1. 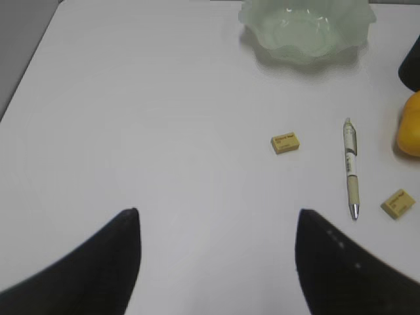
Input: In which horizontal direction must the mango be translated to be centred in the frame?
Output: Left
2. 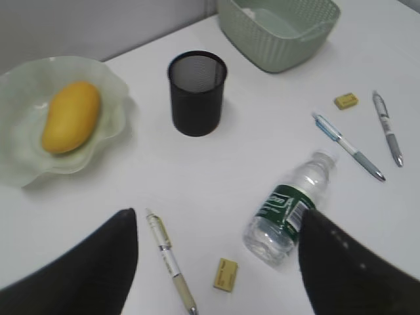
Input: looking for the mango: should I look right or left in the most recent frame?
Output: Left
